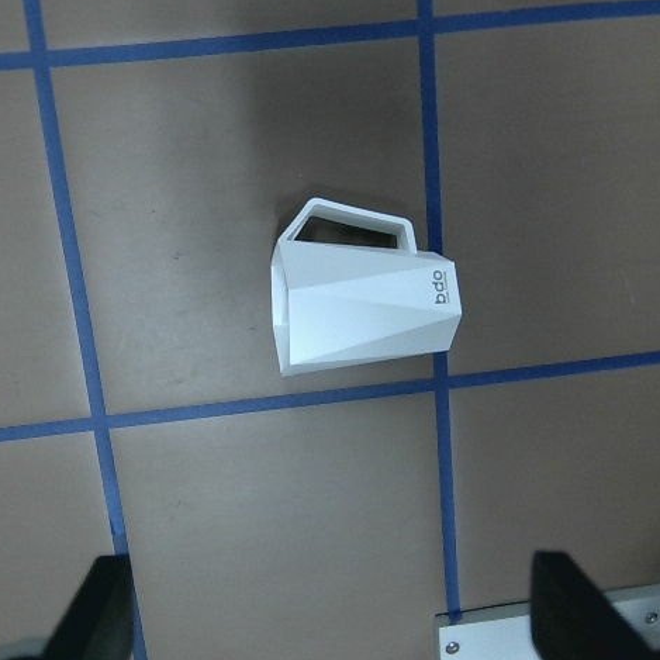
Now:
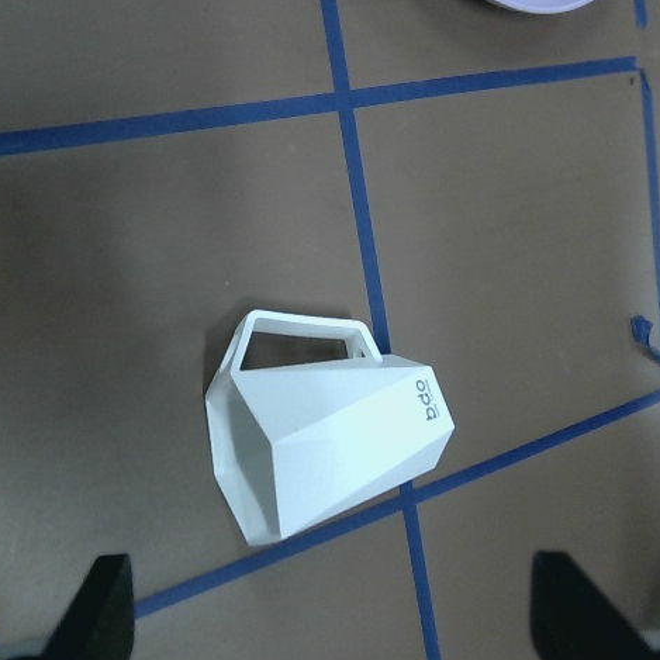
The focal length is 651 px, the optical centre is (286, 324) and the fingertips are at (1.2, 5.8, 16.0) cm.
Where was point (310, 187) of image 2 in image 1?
[382, 102]
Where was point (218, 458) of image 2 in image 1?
[276, 311]
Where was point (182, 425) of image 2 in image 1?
[251, 281]
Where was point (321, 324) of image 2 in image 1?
[371, 217]
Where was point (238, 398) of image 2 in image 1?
[277, 259]
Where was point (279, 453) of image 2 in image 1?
[293, 299]
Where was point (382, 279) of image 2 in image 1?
[442, 188]
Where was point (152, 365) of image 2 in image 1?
[232, 231]
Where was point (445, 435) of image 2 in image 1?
[453, 319]
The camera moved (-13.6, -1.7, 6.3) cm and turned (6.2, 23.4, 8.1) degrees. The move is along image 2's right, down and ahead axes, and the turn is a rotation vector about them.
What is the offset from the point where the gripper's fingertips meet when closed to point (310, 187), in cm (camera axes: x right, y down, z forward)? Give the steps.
Match in image 1: (382, 102)
Lens distortion: small
With the camera's turn undone = (382, 102) rotated by (-6.2, -23.4, -8.1) degrees = (85, 181)
Parallax in x = 85 − 310 = -225 px
Pixels from centre = 85 − 286 = -201 px
Depth = (focal length × move right − pixels from centre × move ahead) ÷ parallax = (651 × (-13.6) − (-201) × 6.3) ÷ (-225) = (-8853.6 − (-1266.3)) ÷ (-225) = -7587.3 ÷ (-225) = 33.7 cm
Right of the camera = (x − centre x) × depth ÷ focal length = (310 − 286) × 33.7 ÷ 651 = 1.2 cm
Down from the camera = (y − centre y) × depth ÷ focal length = (187 − 324) × 33.7 ÷ 651 = -7.1 cm
From the fingertips = (right, down, depth) − fingertips = (1.2, -7.1, 33.7) − (1.2, 5.8, 16.0) = (0.0, -12.9, 17.7) cm
Between the fingers? no
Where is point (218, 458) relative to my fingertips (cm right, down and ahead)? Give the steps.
Match in image 1: (276, 311)
Lens distortion: small
With the camera's turn undone = (276, 311) rotated by (-6.2, -23.4, -8.1) degrees = (-4, 407)
Parallax in x = -4 − 218 = -222 px
Pixels from centre = -4 − 286 = -290 px
Depth = (focal length × move right − pixels from centre × move ahead) ÷ parallax = (651 × (-13.6) − (-290) × 6.3) ÷ (-222) = (-8853.6 − (-1827)) ÷ (-222) = -7026.6 ÷ (-222) = 31.7 cm
Right of the camera = (x − centre x) × depth ÷ focal length = (218 − 286) × 31.7 ÷ 651 = -3.3 cm
Down from the camera = (y − centre y) × depth ÷ focal length = (458 − 324) × 31.7 ÷ 651 = 6.5 cm
From the fingertips = (right, down, depth) − fingertips = (-3.3, 6.5, 31.7) − (1.2, 5.8, 16.0) = (-4.5, 0.7, 15.7) cm
Between the fingers? no
